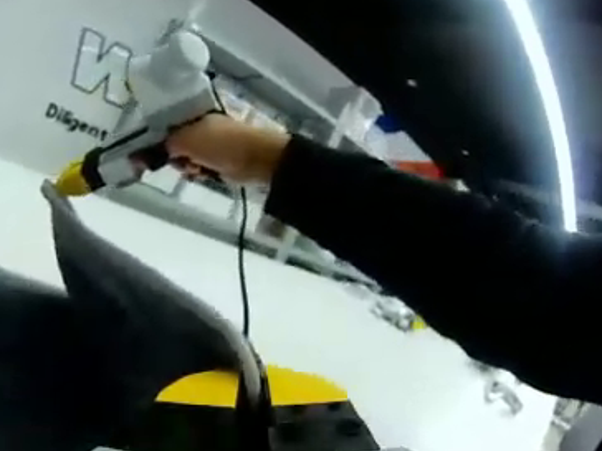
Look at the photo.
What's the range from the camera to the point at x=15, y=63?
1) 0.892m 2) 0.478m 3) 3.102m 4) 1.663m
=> 4
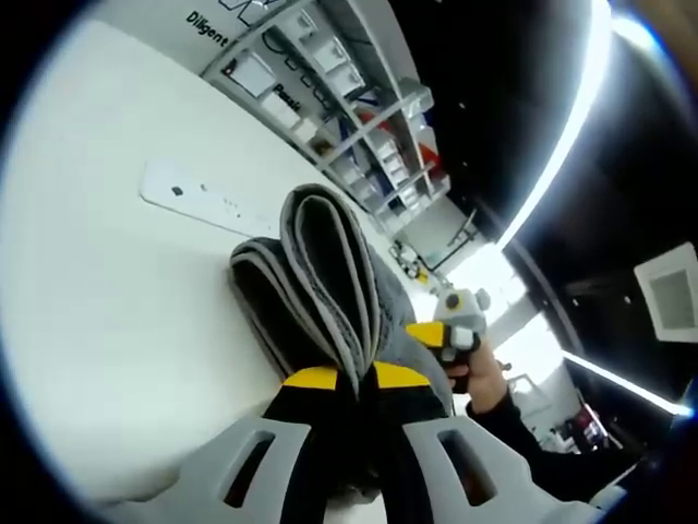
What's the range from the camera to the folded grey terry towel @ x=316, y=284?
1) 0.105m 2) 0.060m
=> 1
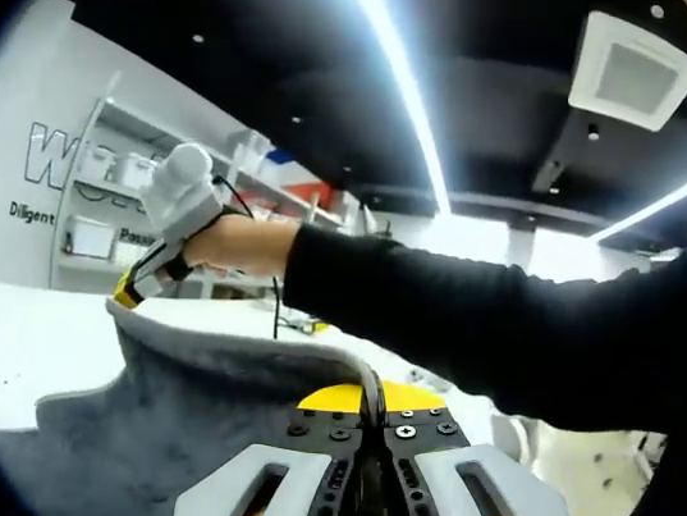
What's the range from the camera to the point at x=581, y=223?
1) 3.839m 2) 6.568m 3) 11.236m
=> 1
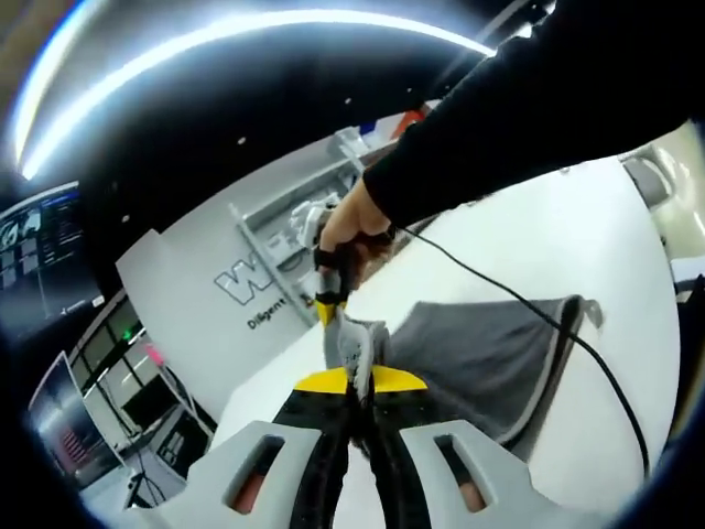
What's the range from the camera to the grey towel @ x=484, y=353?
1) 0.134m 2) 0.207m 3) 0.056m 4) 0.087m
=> 2
